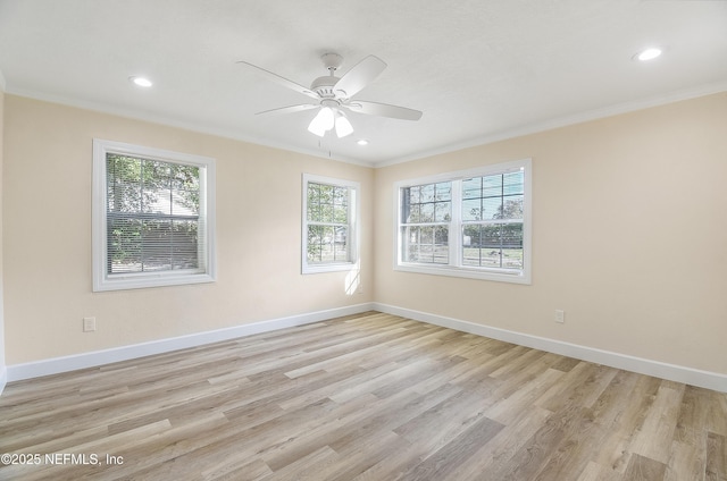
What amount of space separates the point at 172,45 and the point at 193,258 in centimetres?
242

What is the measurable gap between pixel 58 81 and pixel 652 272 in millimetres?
5563

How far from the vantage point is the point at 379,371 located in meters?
3.14

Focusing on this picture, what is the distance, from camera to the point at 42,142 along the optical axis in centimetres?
298

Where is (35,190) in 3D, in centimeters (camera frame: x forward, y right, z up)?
(295, -298, 46)

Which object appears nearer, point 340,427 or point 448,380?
point 340,427

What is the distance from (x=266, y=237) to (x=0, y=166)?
8.18 feet

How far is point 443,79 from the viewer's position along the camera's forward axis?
8.87 feet

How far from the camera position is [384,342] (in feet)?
13.2

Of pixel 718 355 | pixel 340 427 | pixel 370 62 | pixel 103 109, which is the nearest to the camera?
pixel 370 62

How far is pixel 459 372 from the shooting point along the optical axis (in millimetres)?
3117

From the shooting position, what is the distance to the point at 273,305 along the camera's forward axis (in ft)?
14.7

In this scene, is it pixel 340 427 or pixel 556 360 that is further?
pixel 556 360

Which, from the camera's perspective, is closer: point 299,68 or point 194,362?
point 299,68

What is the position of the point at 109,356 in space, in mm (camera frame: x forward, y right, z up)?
(3283, -2569, -1178)

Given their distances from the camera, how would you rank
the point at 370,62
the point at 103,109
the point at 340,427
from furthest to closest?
the point at 103,109
the point at 340,427
the point at 370,62

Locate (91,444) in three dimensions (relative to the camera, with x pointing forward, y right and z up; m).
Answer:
(2.02, -1.69, -1.27)

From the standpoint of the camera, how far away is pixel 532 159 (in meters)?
3.83

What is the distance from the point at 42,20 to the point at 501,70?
3104mm

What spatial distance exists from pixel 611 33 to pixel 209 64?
9.15 ft

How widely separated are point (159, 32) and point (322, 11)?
1.10 m

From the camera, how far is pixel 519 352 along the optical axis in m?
3.66

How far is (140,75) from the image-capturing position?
265 cm
